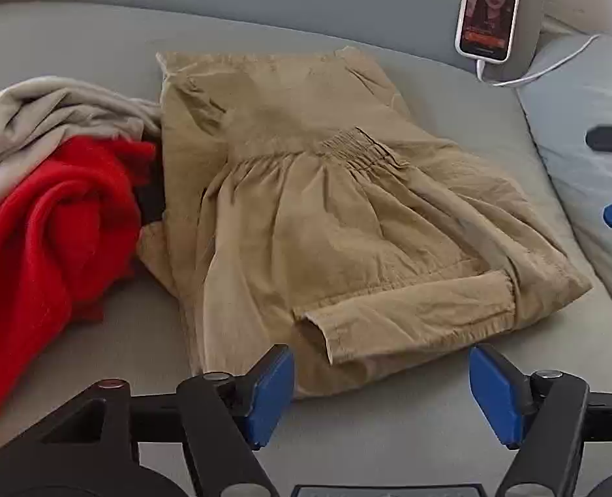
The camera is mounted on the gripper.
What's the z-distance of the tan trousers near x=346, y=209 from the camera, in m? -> 0.281 metres
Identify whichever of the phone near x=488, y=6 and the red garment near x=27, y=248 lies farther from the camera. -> The phone
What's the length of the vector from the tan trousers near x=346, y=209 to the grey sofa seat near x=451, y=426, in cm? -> 13.5 centimetres
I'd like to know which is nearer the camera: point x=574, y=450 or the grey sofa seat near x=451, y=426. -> Point x=574, y=450
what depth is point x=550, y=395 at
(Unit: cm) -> 8.5 centimetres
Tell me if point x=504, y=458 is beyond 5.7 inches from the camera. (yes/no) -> Yes
